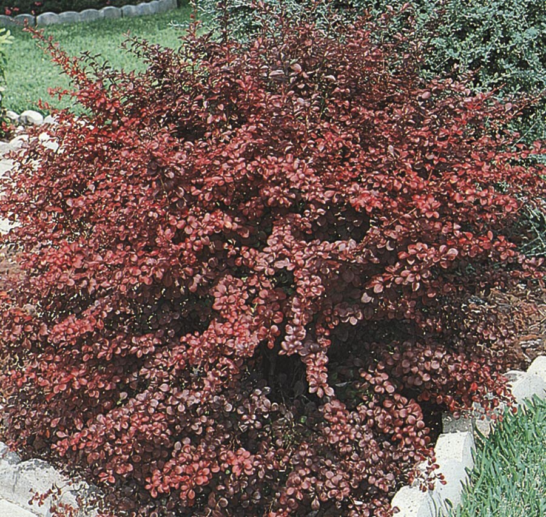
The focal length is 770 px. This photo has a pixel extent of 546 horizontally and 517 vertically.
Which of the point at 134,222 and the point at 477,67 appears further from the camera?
the point at 477,67

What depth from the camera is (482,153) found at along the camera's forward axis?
8.81ft

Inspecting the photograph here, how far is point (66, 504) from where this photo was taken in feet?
8.87

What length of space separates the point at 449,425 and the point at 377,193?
93 cm

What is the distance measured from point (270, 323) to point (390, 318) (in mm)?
390

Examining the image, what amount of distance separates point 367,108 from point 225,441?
1.30 metres

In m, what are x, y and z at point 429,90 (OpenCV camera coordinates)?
(0.58, -0.62, 2.84)

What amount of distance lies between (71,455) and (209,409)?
0.65 meters

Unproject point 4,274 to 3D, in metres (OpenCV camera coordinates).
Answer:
(-1.55, 0.09, 4.42)

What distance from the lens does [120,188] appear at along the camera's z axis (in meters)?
2.65

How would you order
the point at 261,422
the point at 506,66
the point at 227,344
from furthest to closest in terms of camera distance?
1. the point at 506,66
2. the point at 261,422
3. the point at 227,344

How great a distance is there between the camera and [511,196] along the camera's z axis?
9.15 feet

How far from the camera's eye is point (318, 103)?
274cm

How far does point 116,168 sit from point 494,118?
138 cm

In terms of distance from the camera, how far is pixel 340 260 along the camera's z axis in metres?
2.40

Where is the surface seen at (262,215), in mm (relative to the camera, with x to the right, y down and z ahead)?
(-35, -152, 2686)

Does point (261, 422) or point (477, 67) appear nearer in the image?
point (261, 422)

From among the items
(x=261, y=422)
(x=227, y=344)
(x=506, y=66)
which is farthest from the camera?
(x=506, y=66)

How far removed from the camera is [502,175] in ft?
8.39

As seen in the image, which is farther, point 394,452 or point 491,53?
point 491,53

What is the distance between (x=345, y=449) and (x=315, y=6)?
1785 millimetres

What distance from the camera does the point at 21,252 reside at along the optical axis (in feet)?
15.8

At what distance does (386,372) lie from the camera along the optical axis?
107 inches
